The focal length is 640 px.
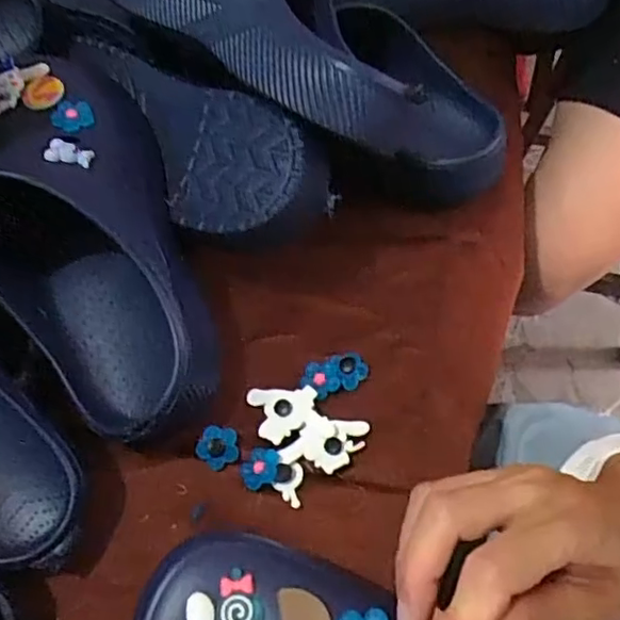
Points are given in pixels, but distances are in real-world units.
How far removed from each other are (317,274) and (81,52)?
0.249m

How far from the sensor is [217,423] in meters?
0.400

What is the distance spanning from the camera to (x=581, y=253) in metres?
0.629

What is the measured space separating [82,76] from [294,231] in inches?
7.17

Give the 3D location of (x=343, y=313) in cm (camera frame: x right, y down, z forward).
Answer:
(2.4, 0.3, 45.1)

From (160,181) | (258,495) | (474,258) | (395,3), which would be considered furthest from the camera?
(395,3)

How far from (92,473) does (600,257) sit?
50.7 cm

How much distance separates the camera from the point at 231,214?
387mm

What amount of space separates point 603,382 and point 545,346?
0.112 m

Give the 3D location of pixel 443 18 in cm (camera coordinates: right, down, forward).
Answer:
(13.0, -28.4, 62.4)

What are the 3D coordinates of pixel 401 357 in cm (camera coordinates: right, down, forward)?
(5.9, 3.1, 41.8)

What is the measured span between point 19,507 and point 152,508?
0.072 meters

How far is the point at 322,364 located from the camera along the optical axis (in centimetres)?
40.9

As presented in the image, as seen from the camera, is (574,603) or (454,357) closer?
(574,603)

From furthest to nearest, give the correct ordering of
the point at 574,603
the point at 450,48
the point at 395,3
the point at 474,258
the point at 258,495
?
the point at 450,48 → the point at 395,3 → the point at 474,258 → the point at 258,495 → the point at 574,603

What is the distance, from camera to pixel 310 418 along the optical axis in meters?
0.386

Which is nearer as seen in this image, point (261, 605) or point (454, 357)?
point (261, 605)

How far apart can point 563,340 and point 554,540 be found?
986 mm

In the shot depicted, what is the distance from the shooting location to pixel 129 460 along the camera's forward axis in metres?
0.396

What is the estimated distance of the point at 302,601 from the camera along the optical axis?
0.253 m

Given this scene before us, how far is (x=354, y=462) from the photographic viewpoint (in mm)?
372

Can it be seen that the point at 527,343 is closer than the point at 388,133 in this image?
No

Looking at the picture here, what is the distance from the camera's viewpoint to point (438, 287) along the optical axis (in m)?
0.458
